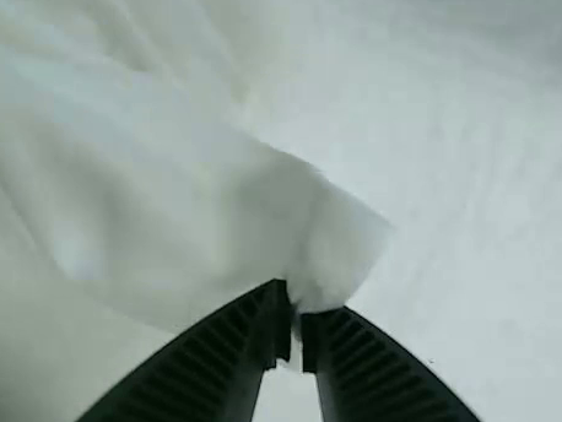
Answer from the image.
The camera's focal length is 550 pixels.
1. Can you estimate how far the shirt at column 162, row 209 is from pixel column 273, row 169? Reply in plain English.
A straight line from pixel column 273, row 169 to the shirt at column 162, row 209 would be 35 millimeters long.
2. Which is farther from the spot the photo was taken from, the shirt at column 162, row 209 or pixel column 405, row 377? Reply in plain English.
In this photo, of the shirt at column 162, row 209 and pixel column 405, row 377, the more distant one is the shirt at column 162, row 209.
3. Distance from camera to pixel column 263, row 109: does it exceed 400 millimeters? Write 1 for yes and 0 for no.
0
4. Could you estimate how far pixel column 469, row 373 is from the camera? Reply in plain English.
The estimated depth of pixel column 469, row 373 from the camera is 192 millimeters.
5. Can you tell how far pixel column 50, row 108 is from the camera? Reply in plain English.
In camera coordinates, pixel column 50, row 108 has a depth of 161 millimeters.
